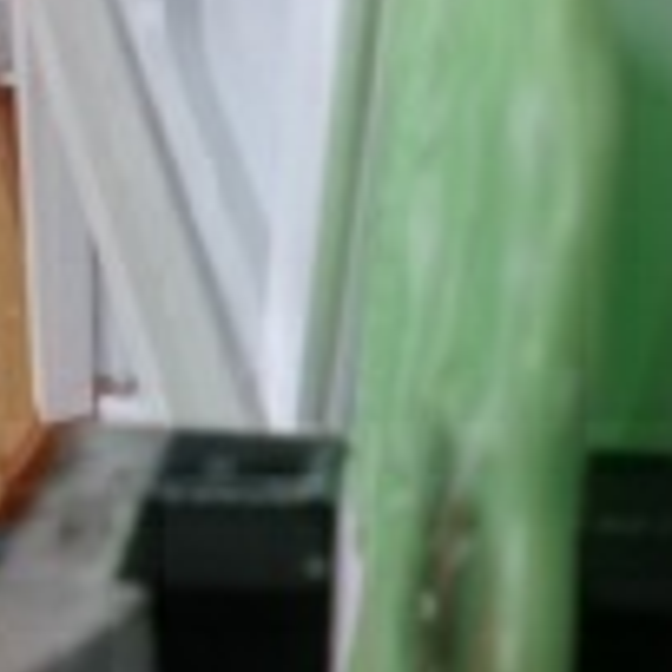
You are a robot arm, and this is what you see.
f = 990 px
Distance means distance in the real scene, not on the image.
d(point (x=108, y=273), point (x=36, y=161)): 0.049 meters
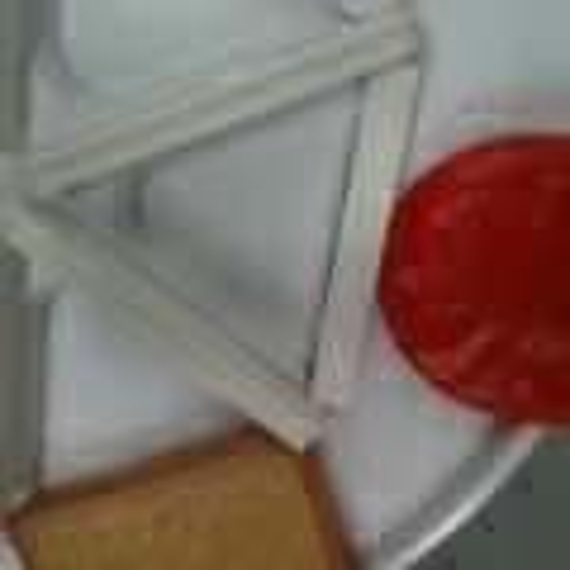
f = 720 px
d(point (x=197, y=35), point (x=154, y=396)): 0.088 meters
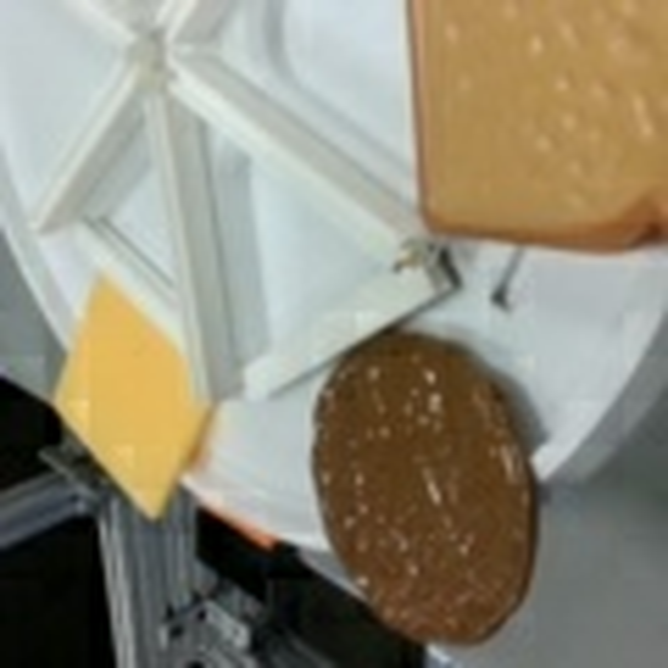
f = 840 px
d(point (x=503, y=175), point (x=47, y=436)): 0.646 meters
